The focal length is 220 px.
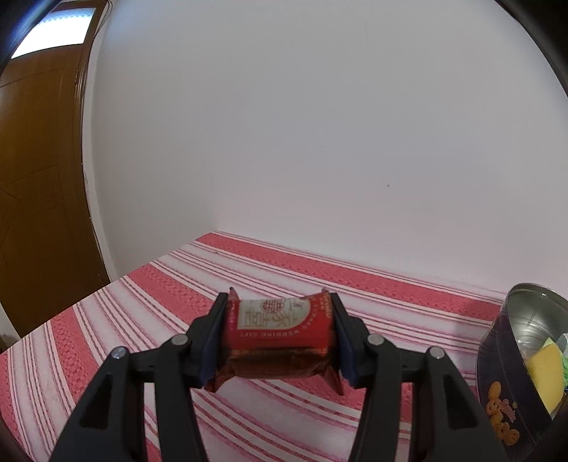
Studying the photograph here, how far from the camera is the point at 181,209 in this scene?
0.566 m

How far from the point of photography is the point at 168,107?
1.511ft

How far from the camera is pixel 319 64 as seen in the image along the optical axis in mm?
277

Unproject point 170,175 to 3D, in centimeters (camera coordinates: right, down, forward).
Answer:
(-31.5, -19.1, 54.0)

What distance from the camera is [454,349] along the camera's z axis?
172 millimetres

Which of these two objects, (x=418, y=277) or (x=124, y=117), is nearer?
(x=418, y=277)

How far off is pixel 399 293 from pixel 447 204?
0.164m

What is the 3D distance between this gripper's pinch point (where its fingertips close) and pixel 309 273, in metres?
0.217

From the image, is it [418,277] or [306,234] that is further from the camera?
[306,234]

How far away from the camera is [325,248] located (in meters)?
0.407

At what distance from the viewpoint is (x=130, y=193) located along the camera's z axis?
707 millimetres

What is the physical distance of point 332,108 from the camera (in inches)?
11.98

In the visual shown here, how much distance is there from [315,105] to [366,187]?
0.165 metres

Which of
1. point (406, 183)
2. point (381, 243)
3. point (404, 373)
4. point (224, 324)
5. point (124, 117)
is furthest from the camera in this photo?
point (124, 117)

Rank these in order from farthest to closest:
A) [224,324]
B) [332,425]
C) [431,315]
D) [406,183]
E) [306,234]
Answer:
[306,234], [406,183], [431,315], [332,425], [224,324]

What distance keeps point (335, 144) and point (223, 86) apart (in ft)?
0.913

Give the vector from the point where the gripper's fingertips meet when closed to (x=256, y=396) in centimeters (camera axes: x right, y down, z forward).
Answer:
(-2.2, 9.9, 2.5)

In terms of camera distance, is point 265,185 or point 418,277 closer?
point 418,277

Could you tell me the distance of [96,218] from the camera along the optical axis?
41.97 inches

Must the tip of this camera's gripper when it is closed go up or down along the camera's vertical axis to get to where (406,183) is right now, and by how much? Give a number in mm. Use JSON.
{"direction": "up", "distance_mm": 129}

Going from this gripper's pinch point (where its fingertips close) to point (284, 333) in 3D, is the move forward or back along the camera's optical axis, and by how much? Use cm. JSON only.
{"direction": "back", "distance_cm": 4.6}

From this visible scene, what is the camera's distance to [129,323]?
0.221 meters

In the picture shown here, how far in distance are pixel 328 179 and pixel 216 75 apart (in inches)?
13.60

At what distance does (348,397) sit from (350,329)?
0.124 m

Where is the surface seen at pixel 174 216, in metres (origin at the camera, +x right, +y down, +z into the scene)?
(-0.321, -0.079, 0.593)

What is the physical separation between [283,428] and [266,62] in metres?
0.522

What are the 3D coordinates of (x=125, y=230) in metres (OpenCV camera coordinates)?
(-0.746, -0.060, 0.844)
